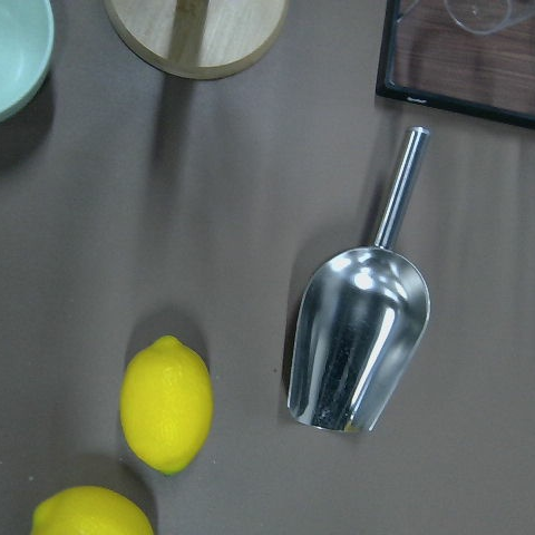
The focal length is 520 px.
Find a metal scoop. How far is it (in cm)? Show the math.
Location: (365, 307)
Endpoints: (331, 259), (429, 308)
Span in pixels = sqrt((429 - 331)^2 + (308 - 259)^2) = 110 px
Actual span ≈ 8.3 cm
Depth = focal length * actual span / span in pixels = 520 * 8.3 / 110 = 39.2 cm
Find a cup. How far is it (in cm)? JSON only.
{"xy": [484, 17], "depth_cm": 44.8}
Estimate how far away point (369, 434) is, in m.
0.415
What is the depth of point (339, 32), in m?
0.436
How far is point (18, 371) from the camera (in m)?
0.378
